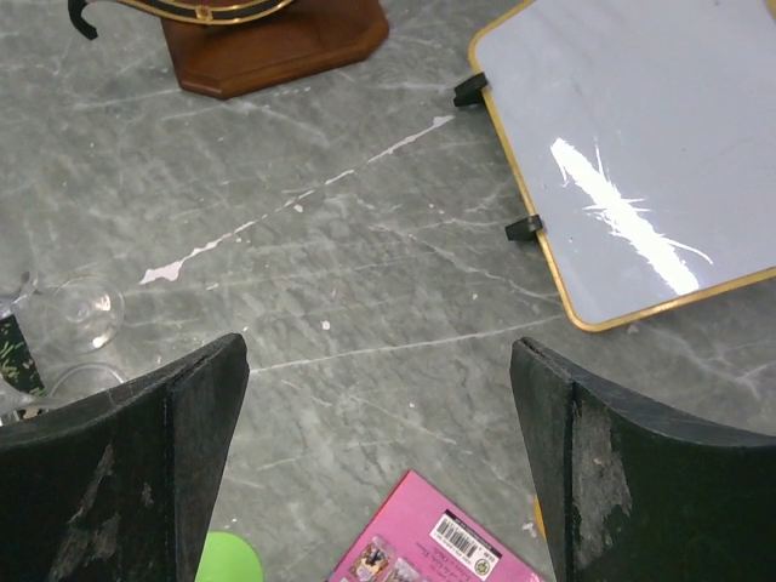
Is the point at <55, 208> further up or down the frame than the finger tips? In the frame, the point at <55, 208> appears further up.
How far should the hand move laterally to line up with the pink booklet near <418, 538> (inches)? Close to 0.8 inches right.
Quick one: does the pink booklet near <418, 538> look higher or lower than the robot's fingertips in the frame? The pink booklet near <418, 538> is lower in the frame.
